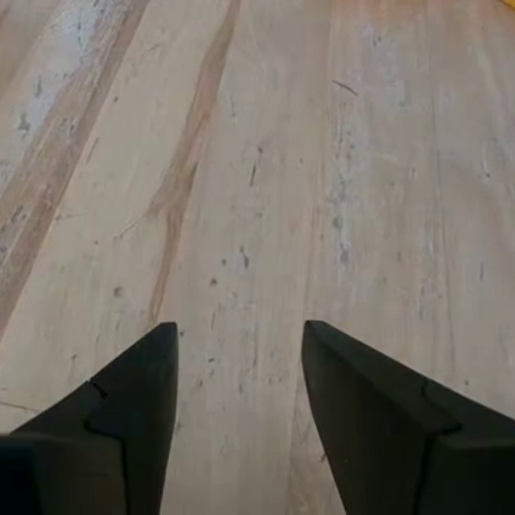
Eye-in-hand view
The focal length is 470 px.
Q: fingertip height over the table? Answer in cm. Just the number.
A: 3.6
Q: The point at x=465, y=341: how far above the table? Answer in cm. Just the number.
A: 0.0
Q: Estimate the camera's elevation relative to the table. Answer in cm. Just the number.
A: 13.9
